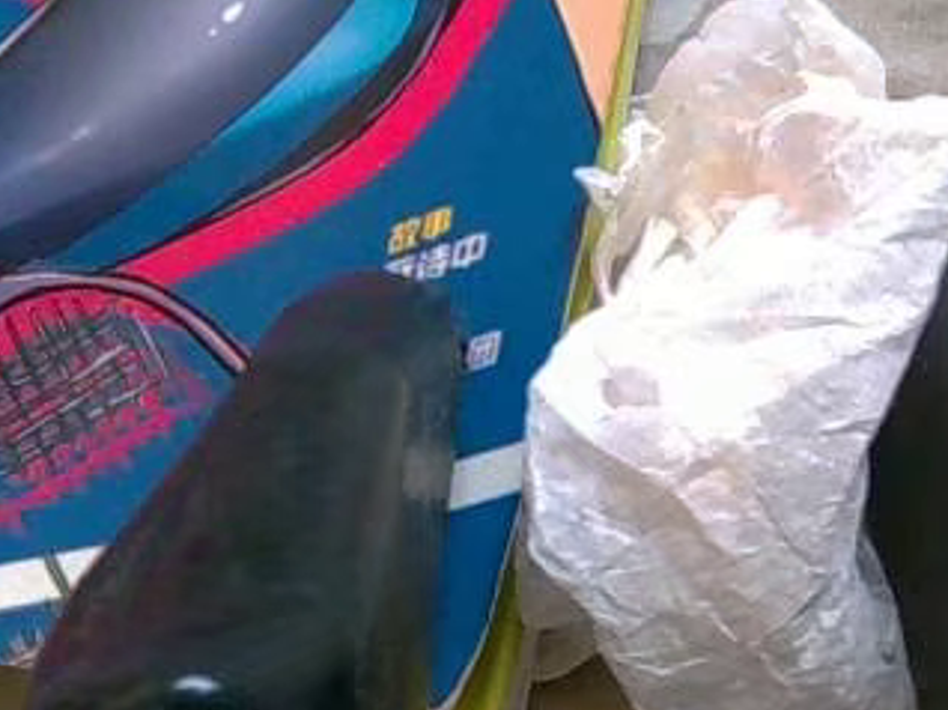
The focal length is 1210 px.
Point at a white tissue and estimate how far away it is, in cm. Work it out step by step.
Position in the image: (782, 204)
Endpoints: (550, 359), (891, 395)
Size in the image = √((891 − 550)² + (395 − 359)²) = 343 px
Actual size ≈ 2.7 cm
Distance from the camera = focal length × actual size / size in the image = 1210 × 2.7 / 343 = 9.5 cm
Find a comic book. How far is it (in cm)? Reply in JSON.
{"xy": [234, 34], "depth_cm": 11.8}
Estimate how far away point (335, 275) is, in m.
0.11
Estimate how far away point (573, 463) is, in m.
0.09
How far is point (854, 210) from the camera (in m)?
0.09
